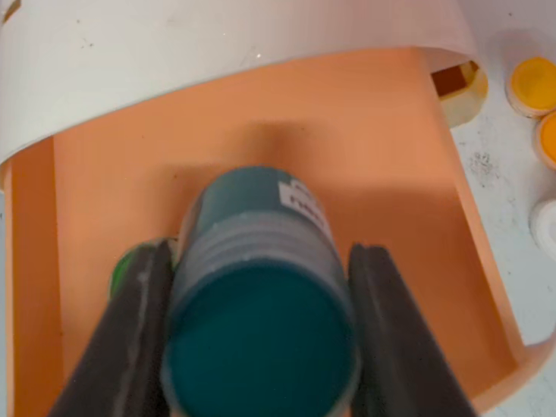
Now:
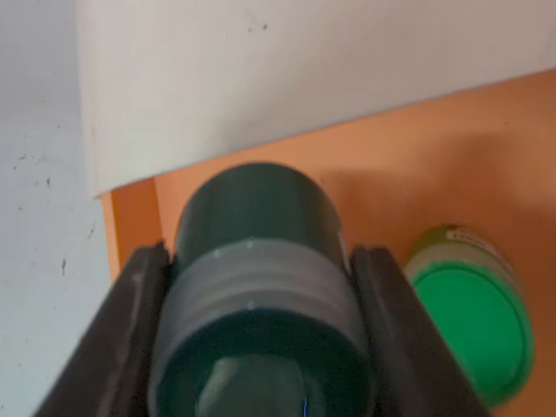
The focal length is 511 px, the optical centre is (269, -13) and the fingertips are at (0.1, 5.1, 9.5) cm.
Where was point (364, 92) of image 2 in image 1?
[140, 86]
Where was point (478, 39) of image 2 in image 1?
[211, 51]
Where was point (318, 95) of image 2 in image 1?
[114, 88]
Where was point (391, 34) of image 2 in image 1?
[162, 49]
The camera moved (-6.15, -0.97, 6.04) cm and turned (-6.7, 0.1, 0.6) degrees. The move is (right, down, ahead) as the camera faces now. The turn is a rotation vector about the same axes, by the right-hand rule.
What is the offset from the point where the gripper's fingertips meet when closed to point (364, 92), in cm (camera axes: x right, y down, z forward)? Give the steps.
Match in image 1: (140, 86)
Lens distortion: small
With the camera's turn undone = (140, 86) rotated by (6.7, -0.1, -0.6) degrees = (142, 26)
Shift in x = 142 - 364 = -222 px
Pixels from centre = 142 - 269 = -127 px
Depth = (focal length * move right - pixels from centre * move ahead) / shift = (511 * (-6.15) - (-127) * 6.04) / (-222) = (-3142.65 - (-767.08)) / (-222) = -2375.57 / (-222) = 10.7 cm
Right of the camera = (x - centre x) * depth / focal length = (364 - 269) * 10.7 / 511 = 2.0 cm
Down from the camera = (y - centre y) * depth / focal length = (92 - (-13)) * 10.7 / 511 = 2.2 cm
From the fingertips = (right, down, depth) - fingertips = (2.0, 2.2, 10.7) - (0.1, 5.1, 9.5) = (1.9, -2.9, 1.2) cm
Between the fingers? no
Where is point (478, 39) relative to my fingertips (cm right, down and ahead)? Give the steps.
Match in image 1: (211, 51)
Lens distortion: small
With the camera's turn undone = (211, 51) rotated by (6.7, -0.1, -0.6) degrees = (211, -8)
Shift in x = 211 - 478 = -267 px
Pixels from centre = 211 - 269 = -58 px
Depth = (focal length * move right - pixels from centre * move ahead) / shift = (511 * (-6.15) - (-58) * 6.04) / (-267) = (-3142.65 - (-350.32)) / (-267) = -2792.33 / (-267) = 10.5 cm
Right of the camera = (x - centre x) * depth / focal length = (478 - 269) * 10.5 / 511 = 4.3 cm
Down from the camera = (y - centre y) * depth / focal length = (39 - (-13)) * 10.5 / 511 = 1.1 cm
From the fingertips = (right, down, depth) - fingertips = (4.3, 1.1, 10.5) - (0.1, 5.1, 9.5) = (4.2, -4.0, 1.0) cm
Between the fingers? no
